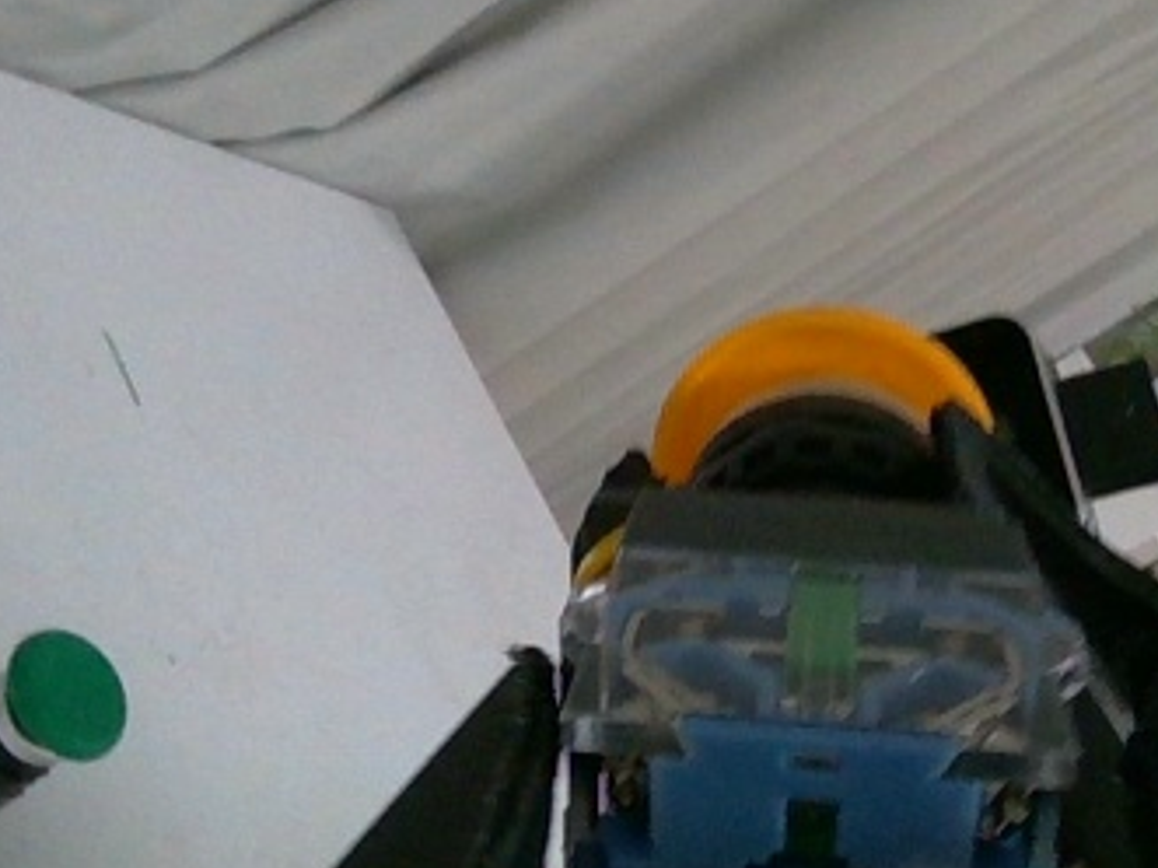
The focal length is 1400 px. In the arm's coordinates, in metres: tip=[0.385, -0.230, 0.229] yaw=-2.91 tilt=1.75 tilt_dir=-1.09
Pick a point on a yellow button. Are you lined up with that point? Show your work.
Yellow button: pixel (813, 806)
Spot straight below the gripper: (825, 663)
Offset right in the image ≈ 0.003 m
Offset up in the image ≈ -0.012 m
Image right, in the arm's axes = (cos(yaw), sin(yaw)) = (cos(-2.91), sin(-2.91)) = (-0.973, -0.230)
Image up, in the arm's axes = (-sin(yaw), cos(yaw)) = (0.230, -0.973)
Move = offset right × image right + offset up × image up = 0.003 × (-0.973, -0.230) + (-0.012) × (0.230, -0.973) = (-0.006, 0.011) m
Goal = tip + move = (0.385, -0.230) + (-0.006, 0.011) = (0.379, -0.219) m
Length of the move = √((-0.006)² + 0.011²) = 0.013 m
Lined up (within 0.02 m)? 0.013 < 0.02, so yes
